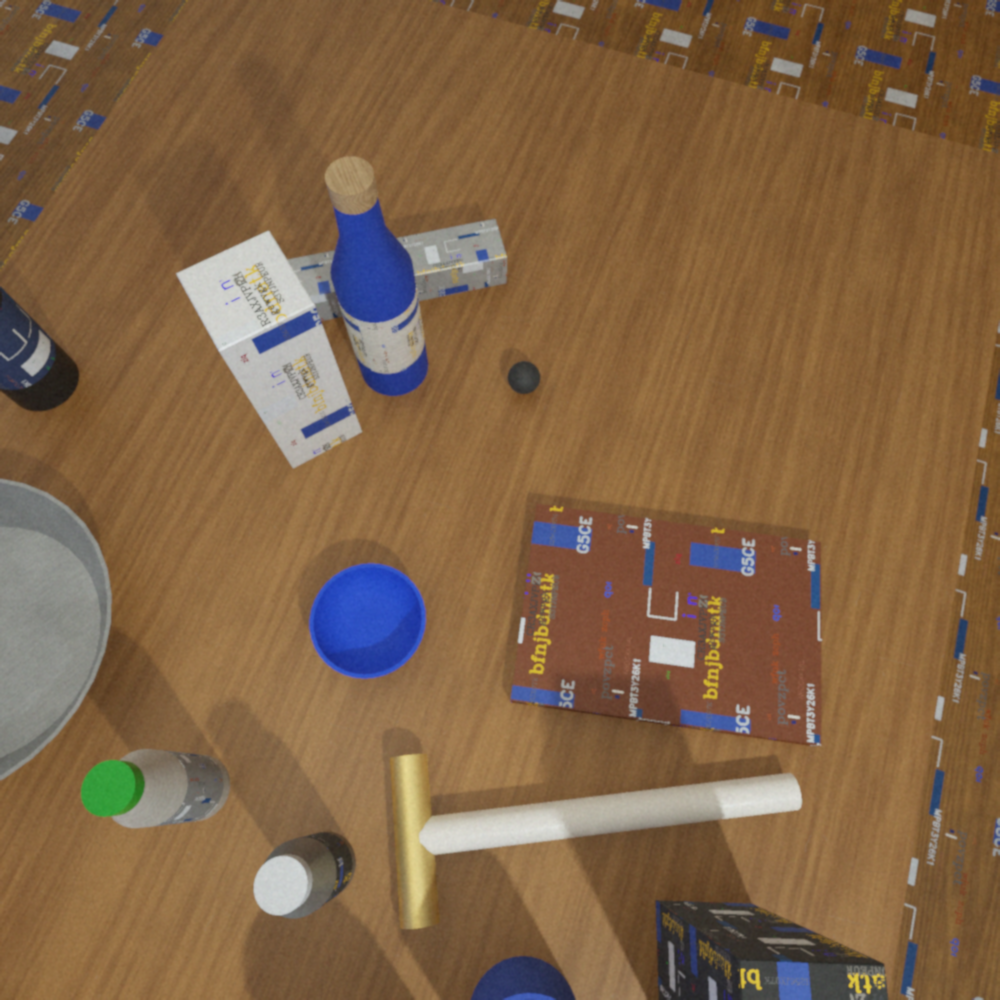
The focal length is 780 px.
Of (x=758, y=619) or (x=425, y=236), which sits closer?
(x=758, y=619)

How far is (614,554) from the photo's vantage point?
62.1 centimetres

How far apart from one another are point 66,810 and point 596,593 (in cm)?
42.1

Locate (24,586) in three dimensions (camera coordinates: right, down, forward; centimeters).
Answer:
(-37.7, 6.9, 62.2)

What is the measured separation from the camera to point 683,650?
596mm

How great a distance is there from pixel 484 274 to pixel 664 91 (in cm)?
30.3

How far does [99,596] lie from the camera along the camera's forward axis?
24.07 inches

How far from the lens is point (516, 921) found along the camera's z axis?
0.547m

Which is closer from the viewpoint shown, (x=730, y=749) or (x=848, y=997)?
(x=848, y=997)

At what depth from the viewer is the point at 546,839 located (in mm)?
548

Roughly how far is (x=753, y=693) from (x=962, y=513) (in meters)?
0.246

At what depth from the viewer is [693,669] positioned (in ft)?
1.939

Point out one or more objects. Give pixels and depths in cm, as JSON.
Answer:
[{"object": "hammer", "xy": [550, 822], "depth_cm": 54.5}, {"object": "box", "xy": [274, 345], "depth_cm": 50.8}]

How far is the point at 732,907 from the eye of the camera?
1.733 ft

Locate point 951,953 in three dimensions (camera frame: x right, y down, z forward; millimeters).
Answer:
(723, 726, 1255)

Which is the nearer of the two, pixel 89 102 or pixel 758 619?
pixel 758 619

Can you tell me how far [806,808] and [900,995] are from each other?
954mm

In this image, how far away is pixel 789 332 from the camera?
0.711 meters
